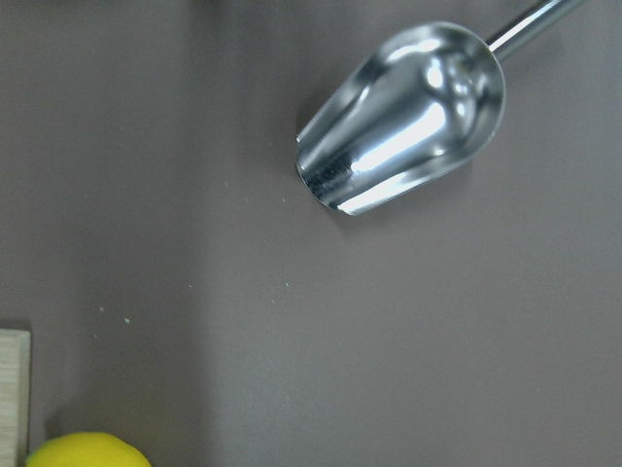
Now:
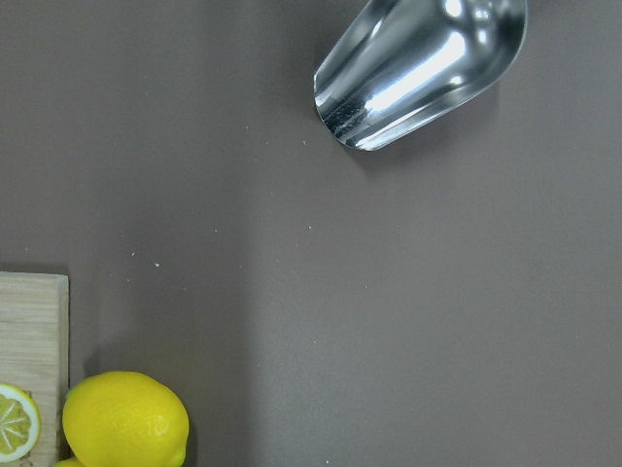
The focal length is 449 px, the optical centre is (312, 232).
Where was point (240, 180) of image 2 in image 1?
[217, 235]
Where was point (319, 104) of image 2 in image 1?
[300, 164]
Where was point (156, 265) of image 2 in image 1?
[126, 320]
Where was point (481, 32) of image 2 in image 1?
[460, 105]
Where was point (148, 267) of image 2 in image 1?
[117, 322]
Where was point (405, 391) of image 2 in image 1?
[376, 445]
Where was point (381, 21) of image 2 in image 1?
[369, 87]
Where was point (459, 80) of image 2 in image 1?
[439, 149]
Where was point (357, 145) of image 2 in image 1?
[339, 207]
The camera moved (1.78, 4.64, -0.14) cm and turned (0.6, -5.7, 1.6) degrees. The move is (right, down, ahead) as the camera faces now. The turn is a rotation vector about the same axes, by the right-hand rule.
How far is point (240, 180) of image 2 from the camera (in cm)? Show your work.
Match in image 1: (217, 235)
Lens distortion: small
Corrected for the turn = (217, 235) rotated by (-0.6, 5.7, -1.6) degrees = (263, 242)
Shift in y = 242 - 180 = 62 px
Pixels from centre = 242 - 232 = 10 px
Depth = (focal length · move down - pixels from centre · move ahead) / shift = (449 · 4.64 - 10 · (-0.14)) / 62 = (2083.36 - (-1.4)) / 62 = 2084.76 / 62 = 33.6 cm
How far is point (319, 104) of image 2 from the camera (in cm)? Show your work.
Match in image 1: (300, 164)
Lens distortion: small
Corrected for the turn = (300, 164) rotated by (-0.6, 5.7, -1.6) degrees = (343, 168)
Shift in y = 168 - 104 = 64 px
Pixels from centre = 168 - 232 = -64 px
Depth = (focal length · move down - pixels from centre · move ahead) / shift = (449 · 4.64 - (-64) · (-0.14)) / 64 = (2083.36 - 8.96) / 64 = 2074.4 / 64 = 32.4 cm
